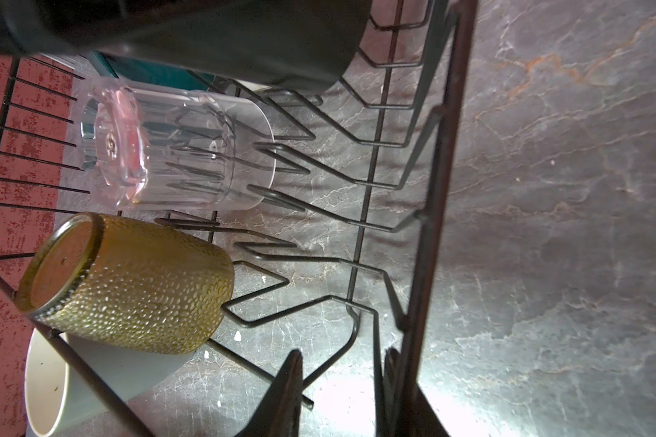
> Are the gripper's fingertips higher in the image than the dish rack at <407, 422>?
yes
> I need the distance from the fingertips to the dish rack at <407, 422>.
0.039 m
